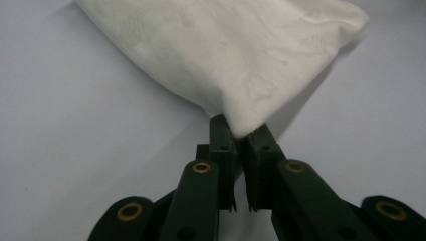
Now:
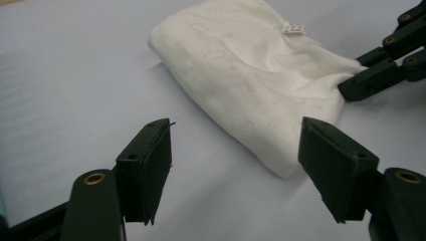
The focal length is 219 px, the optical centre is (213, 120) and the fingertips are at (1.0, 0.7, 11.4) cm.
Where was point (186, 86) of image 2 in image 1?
[107, 31]
